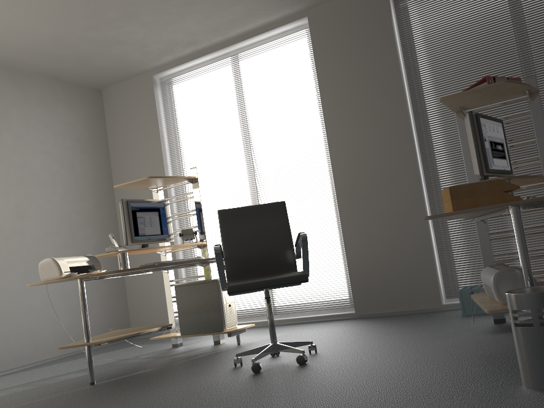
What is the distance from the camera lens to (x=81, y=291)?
3730 mm

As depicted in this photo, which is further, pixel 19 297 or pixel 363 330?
pixel 19 297

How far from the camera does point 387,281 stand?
191 inches

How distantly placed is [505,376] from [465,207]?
746mm

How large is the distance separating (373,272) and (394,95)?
5.25 ft

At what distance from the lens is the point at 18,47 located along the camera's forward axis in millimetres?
5233

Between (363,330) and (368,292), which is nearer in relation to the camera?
(363,330)

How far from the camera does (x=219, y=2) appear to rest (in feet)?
16.1

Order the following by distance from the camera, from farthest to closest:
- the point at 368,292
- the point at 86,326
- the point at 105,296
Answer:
the point at 105,296
the point at 368,292
the point at 86,326

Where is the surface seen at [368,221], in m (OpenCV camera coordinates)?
(0.88, 0.16, 4.94)

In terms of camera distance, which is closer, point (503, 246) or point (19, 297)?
point (503, 246)

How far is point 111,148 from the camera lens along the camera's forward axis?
656 cm

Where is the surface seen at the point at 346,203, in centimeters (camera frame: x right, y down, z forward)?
(70, -1, 505)

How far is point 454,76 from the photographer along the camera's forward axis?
15.3ft

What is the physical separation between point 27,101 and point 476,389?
5.20 m

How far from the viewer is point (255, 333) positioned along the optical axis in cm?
506

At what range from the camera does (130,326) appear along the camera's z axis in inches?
250

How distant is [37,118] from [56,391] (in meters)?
3.19

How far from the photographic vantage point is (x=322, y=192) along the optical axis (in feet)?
17.7

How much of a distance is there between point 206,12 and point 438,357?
3708 millimetres

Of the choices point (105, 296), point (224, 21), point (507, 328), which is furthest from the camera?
point (105, 296)

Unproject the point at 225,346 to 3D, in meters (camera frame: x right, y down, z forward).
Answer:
(-0.38, 1.18, 4.48)

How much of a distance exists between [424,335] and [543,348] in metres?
1.57
